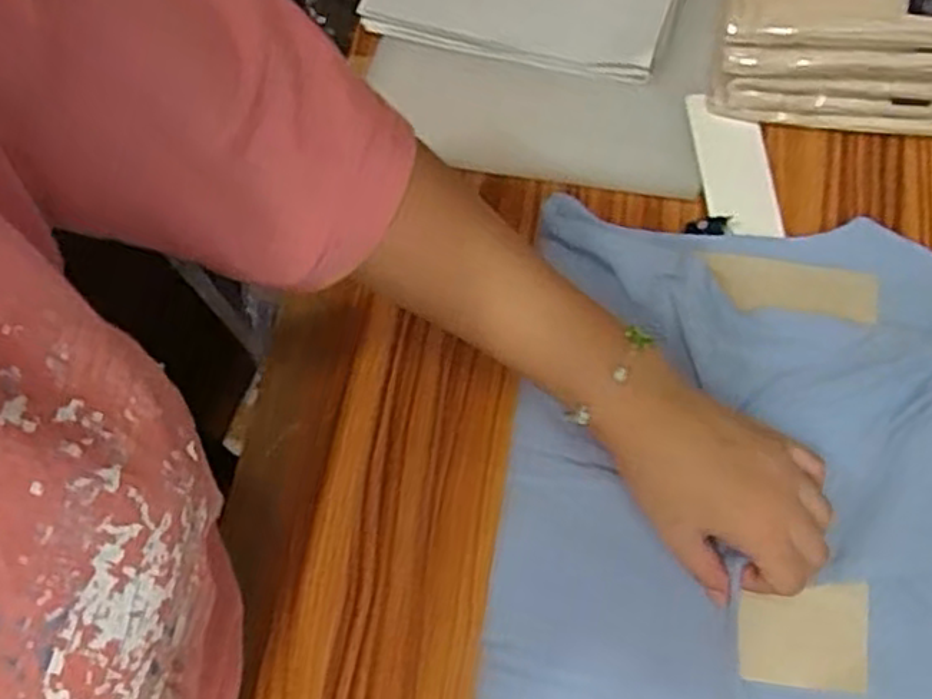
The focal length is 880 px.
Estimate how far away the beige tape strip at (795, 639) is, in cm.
46.1
